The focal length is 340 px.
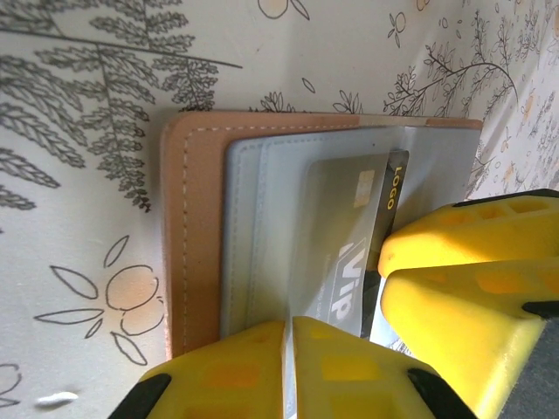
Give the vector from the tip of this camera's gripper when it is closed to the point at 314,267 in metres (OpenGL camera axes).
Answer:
(0.007, 0.018, -0.003)

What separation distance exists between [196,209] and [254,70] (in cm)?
3.3

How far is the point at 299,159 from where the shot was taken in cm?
7.9

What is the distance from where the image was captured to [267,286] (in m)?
0.085

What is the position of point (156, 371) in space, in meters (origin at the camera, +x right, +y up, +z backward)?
(-0.024, -0.031, -0.065)

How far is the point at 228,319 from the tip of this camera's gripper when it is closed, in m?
0.022

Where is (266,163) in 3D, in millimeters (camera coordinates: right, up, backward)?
(-3, 10, -72)

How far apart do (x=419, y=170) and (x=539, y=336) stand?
0.070 metres

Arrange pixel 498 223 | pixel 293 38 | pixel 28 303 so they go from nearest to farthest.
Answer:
pixel 28 303, pixel 293 38, pixel 498 223

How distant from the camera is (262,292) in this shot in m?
0.085

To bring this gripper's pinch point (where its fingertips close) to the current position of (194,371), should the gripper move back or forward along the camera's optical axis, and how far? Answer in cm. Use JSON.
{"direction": "back", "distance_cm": 2.9}

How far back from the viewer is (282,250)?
8.5 cm

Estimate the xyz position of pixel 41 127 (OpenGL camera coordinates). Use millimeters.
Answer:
(-36, 12, -51)

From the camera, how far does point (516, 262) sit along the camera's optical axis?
0.089 m

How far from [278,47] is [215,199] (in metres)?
0.037

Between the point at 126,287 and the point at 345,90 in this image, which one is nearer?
the point at 126,287

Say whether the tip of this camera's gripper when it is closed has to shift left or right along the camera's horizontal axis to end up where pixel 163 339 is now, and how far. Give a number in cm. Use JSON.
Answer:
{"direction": "left", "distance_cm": 2.9}

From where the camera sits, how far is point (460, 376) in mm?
84

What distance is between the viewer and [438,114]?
141 mm

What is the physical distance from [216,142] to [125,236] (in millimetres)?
25

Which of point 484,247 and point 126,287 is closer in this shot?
point 126,287

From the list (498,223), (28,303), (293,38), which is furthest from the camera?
(498,223)

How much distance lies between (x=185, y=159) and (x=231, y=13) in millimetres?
31

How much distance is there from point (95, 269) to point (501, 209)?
0.420 feet

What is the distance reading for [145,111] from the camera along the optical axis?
6.0 centimetres

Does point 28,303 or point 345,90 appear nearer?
point 28,303

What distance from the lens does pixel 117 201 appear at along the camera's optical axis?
0.202 ft
